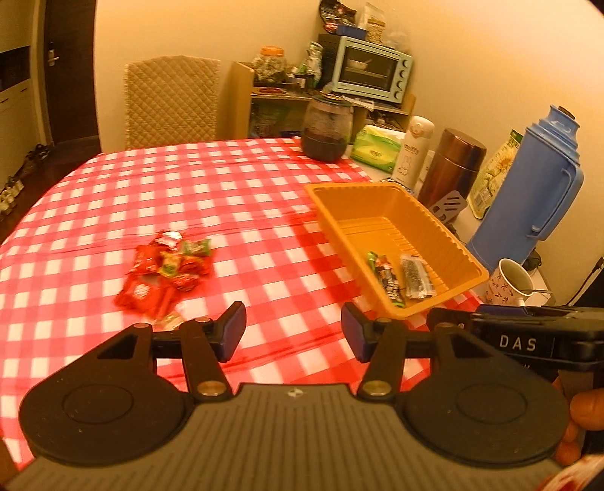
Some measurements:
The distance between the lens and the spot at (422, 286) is 38.5 centimeters.
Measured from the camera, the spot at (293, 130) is 156.9 centimeters away.
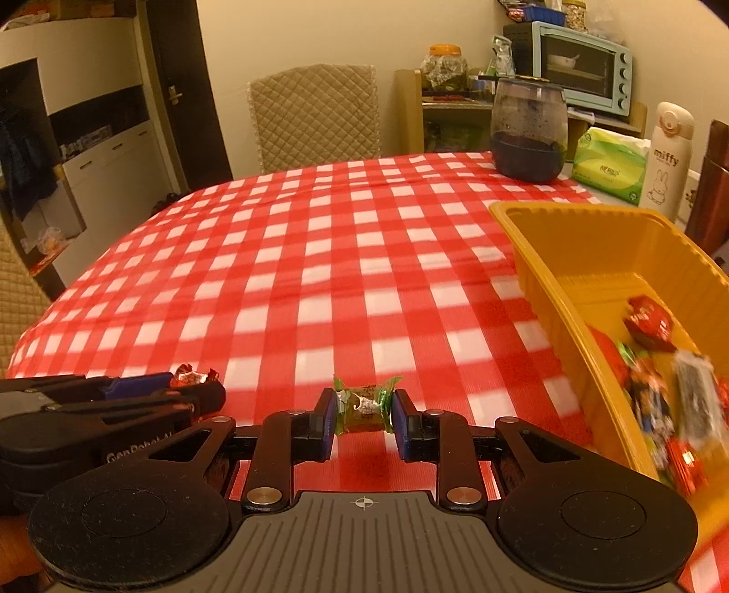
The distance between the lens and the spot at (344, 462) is 18.1 centimeters.
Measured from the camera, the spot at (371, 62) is 103.8 centimeters away.
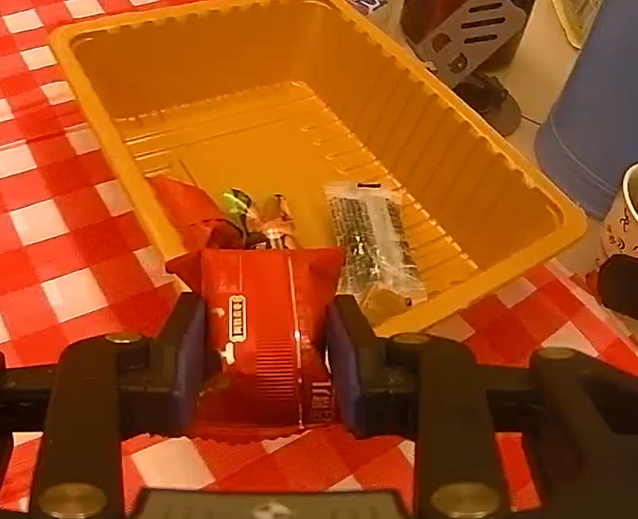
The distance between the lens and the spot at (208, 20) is 42.7 centimeters.
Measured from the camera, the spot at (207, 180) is 41.1 centimeters away.
